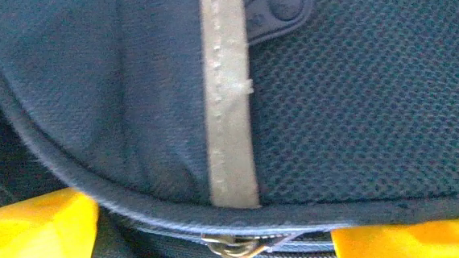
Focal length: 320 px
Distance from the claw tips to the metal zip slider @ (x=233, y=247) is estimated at 1.4 cm.
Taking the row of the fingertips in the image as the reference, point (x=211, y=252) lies below it.
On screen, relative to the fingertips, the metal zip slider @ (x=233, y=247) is lower.
